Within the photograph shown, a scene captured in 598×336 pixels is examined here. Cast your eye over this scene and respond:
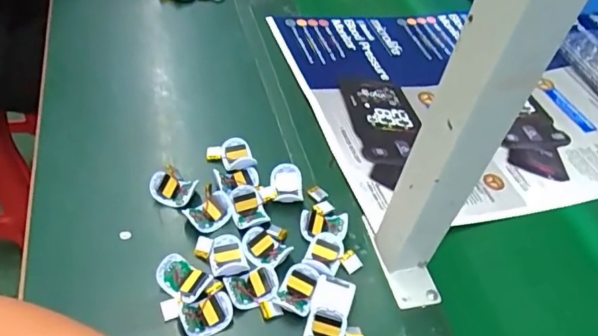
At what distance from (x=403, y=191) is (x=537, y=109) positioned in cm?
35.0

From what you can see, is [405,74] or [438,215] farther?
[405,74]

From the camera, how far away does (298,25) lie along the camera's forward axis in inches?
26.99

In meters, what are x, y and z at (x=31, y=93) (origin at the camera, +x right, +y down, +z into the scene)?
(-0.462, -0.130, 0.854)

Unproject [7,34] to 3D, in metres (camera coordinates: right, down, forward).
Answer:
(-0.491, -0.224, 0.832)

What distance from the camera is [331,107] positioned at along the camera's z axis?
1.906 ft

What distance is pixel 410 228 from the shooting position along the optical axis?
0.387 meters

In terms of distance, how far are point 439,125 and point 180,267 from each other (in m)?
0.234

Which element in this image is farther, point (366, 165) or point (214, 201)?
point (366, 165)

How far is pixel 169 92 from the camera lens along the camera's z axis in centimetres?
56.9

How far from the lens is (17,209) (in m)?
1.123

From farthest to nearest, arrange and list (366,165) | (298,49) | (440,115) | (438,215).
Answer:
1. (298,49)
2. (366,165)
3. (438,215)
4. (440,115)

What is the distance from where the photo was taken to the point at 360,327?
398 mm

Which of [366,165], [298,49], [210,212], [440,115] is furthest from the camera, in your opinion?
[298,49]

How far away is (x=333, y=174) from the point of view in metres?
0.508

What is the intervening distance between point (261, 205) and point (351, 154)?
12.2 centimetres

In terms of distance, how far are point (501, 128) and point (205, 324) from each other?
0.840 ft

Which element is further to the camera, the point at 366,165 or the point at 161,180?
the point at 366,165

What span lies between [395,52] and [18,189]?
0.853m

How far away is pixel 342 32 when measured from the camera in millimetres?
699

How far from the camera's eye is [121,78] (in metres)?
0.628

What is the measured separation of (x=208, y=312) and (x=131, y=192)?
6.08 inches

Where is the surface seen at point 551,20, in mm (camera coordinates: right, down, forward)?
(125, -73, 252)
